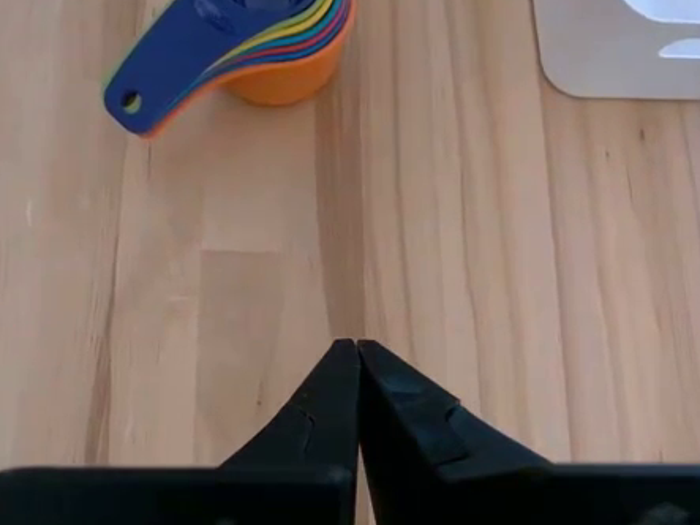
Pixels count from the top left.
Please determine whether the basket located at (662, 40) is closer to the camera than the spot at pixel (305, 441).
no

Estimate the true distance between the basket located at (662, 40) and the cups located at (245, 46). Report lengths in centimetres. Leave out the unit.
21.7

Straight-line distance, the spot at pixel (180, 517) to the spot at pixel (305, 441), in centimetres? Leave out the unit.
2.9

